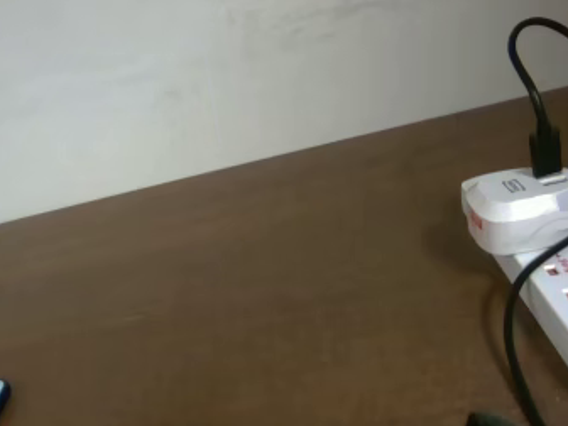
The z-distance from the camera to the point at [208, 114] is 23.7in.
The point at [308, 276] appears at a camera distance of 16.5in.
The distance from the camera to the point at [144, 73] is 22.5in.
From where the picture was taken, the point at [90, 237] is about 21.7in away.
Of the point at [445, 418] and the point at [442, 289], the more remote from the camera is the point at [442, 289].
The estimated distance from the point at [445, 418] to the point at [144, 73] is 17.4in.
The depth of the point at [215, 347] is 14.5in.
